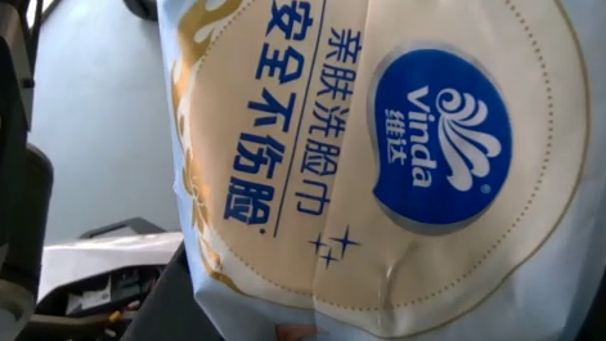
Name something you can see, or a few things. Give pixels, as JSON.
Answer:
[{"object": "pack", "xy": [402, 142]}]

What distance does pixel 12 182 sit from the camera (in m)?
0.36

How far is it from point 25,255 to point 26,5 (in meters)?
0.25

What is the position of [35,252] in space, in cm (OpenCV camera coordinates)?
(-26.0, 8.0, 43.0)

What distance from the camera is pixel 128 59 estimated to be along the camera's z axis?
1.64 metres

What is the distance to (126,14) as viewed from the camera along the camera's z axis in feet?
5.90

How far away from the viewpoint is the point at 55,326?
0.80 m

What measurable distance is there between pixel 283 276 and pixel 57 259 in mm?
1068

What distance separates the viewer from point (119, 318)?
0.89 meters

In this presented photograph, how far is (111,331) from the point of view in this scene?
876mm

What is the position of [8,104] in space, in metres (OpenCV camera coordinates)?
(-0.255, -0.057, 0.384)

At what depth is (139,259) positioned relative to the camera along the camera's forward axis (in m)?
0.94

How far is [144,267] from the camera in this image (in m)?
0.93
